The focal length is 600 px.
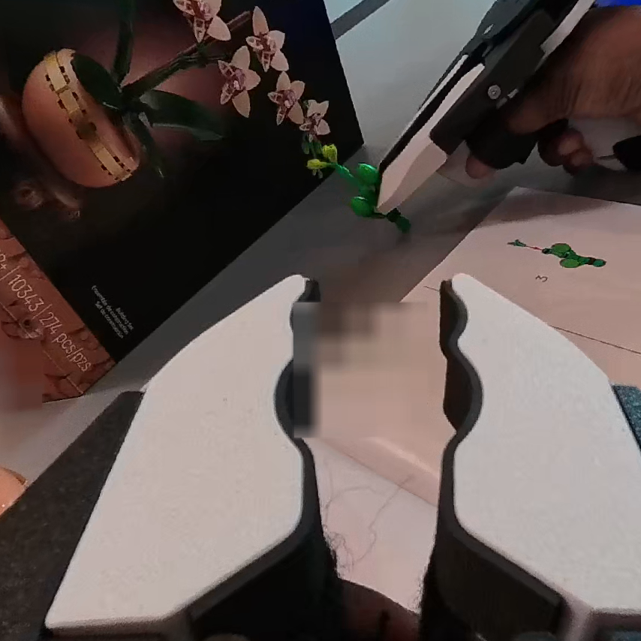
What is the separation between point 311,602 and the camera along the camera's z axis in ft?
0.255

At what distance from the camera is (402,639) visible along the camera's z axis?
0.587 ft

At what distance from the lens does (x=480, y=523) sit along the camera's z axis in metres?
0.071

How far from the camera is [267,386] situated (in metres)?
0.096

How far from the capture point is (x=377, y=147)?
0.437m

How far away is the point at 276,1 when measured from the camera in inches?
14.05

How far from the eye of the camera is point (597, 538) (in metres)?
0.067

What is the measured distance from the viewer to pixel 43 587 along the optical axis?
0.070m

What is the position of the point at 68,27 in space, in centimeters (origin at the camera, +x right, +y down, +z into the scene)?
(-10.8, -13.0, 28.3)

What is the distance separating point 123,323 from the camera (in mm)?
339
